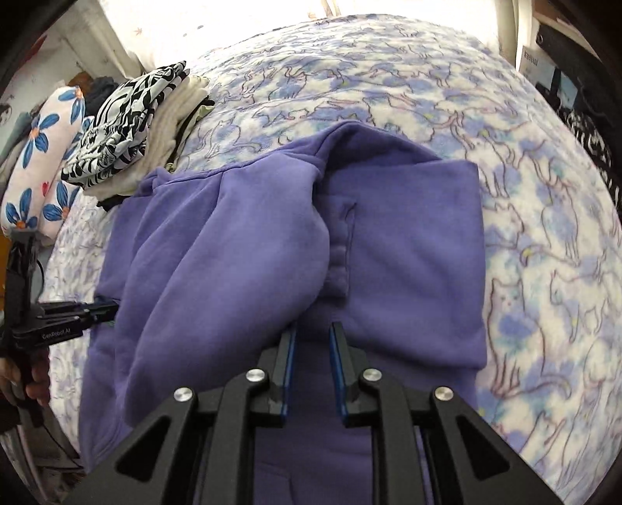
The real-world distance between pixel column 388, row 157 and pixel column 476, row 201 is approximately 0.098 m.
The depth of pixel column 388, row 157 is 0.214 m.
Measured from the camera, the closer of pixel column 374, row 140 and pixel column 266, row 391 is pixel column 266, row 391.
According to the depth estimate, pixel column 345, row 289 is 0.183 m from the camera.
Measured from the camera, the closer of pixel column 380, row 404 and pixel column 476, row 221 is pixel column 380, row 404.
